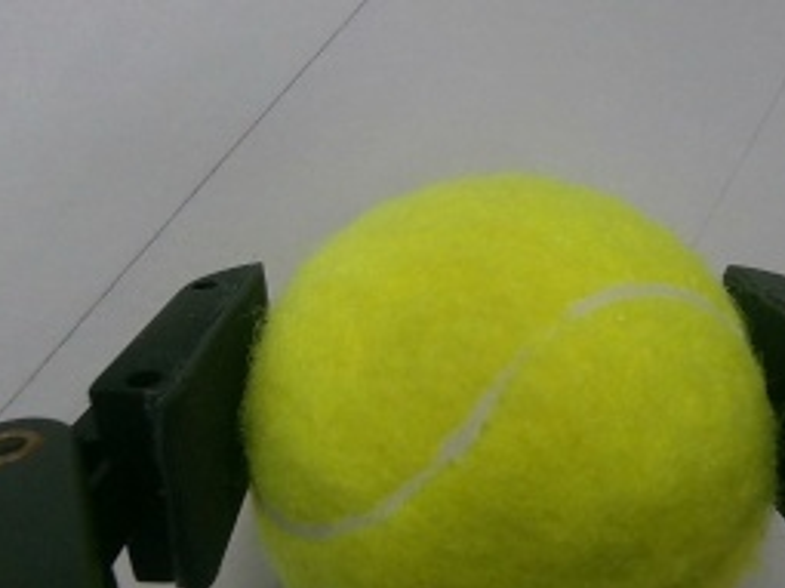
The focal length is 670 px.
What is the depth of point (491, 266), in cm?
7.3
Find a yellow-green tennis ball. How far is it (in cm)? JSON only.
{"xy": [509, 435], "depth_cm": 6.7}
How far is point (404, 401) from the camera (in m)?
0.07
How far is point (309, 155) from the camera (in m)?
0.14
